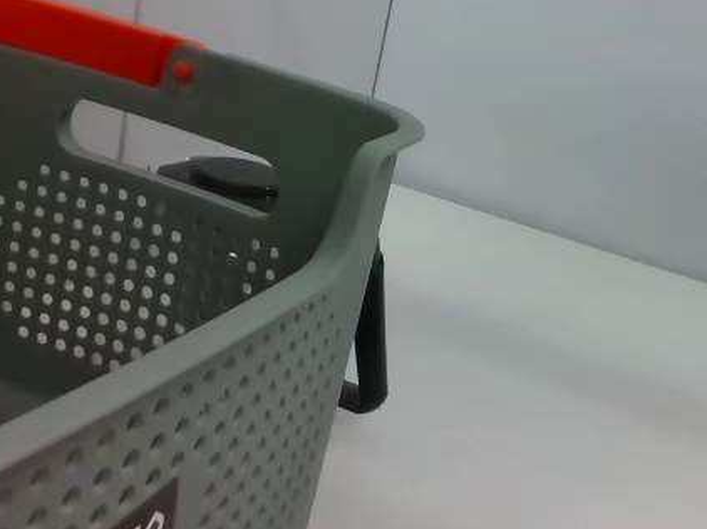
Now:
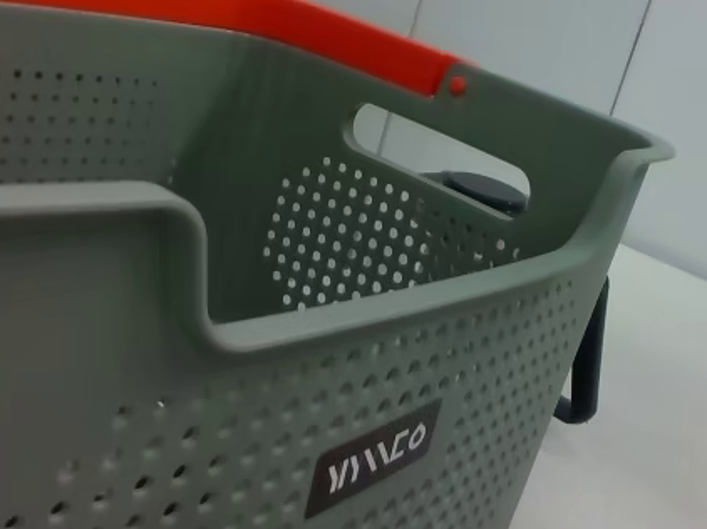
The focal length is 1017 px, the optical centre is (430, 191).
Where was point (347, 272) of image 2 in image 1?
[89, 292]
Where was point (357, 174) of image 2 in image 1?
[83, 182]
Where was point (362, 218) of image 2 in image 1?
[97, 231]
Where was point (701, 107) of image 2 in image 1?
[469, 41]
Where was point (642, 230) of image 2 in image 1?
[426, 171]
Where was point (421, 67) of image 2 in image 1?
[138, 53]
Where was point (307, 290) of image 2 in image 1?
[45, 318]
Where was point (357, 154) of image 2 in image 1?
[80, 159]
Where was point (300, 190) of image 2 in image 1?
[19, 206]
